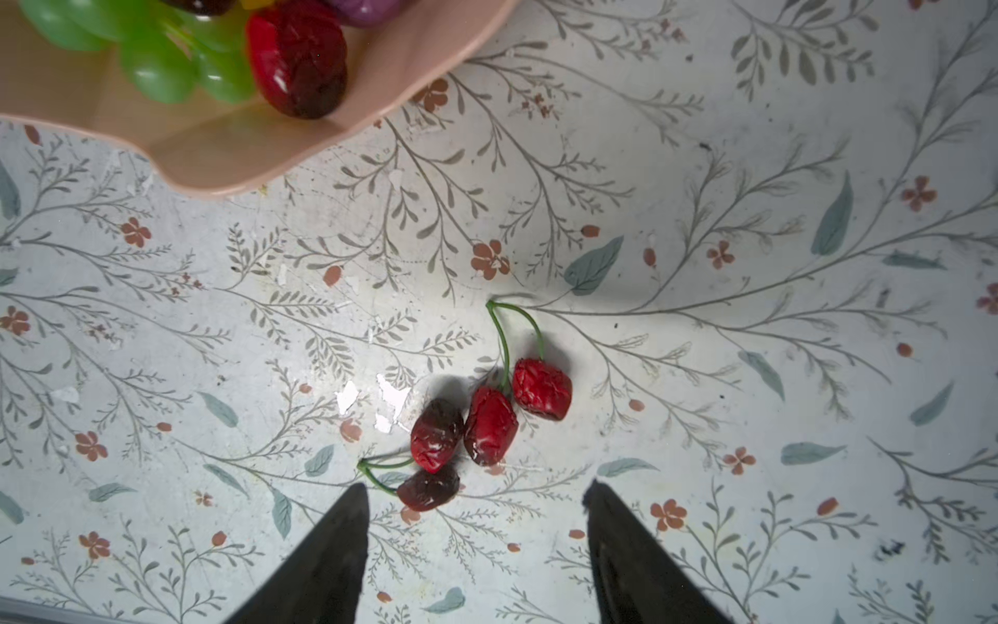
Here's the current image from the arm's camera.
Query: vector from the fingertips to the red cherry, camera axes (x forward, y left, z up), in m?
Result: 0.007, 0.052, 0.117
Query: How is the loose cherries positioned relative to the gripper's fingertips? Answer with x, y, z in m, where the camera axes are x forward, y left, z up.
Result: 0.068, -0.005, -0.001
